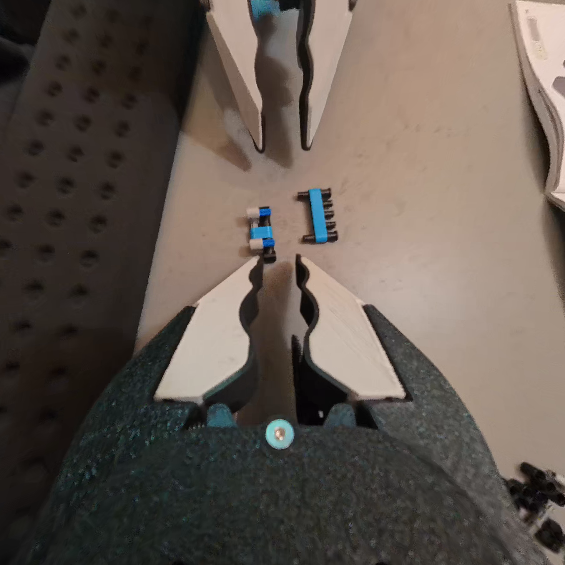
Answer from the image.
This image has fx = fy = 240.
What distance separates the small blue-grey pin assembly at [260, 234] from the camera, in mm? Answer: 158 mm from the camera.
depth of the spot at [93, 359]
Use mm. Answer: The camera is 131 mm from the spot at [93, 359].
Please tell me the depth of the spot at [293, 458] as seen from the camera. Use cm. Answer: 4.8 cm or so.
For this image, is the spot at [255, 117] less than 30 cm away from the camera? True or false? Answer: True.
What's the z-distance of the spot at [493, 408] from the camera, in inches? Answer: Its depth is about 6.1 in.
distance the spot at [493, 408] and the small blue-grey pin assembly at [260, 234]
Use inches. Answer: 7.5 in or so.
